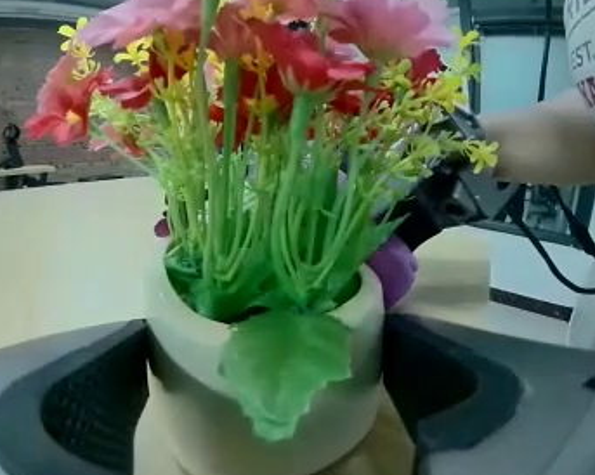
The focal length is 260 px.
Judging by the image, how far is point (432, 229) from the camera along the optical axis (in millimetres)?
229

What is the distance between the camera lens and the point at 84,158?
9.001ft

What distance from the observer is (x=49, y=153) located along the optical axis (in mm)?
2363

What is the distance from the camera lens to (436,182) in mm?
214

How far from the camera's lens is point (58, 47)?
193.6 cm

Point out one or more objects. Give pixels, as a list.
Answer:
- green leaf (281, 378)
- flower pot (200, 427)
